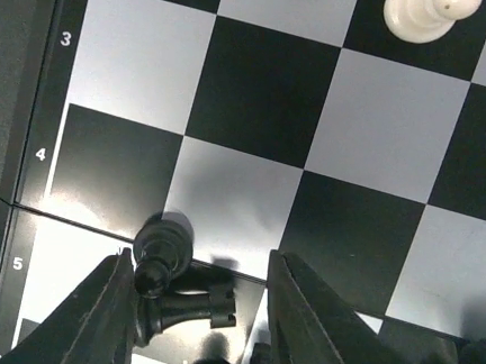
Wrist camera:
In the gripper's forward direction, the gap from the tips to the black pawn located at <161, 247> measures 1.3 cm.
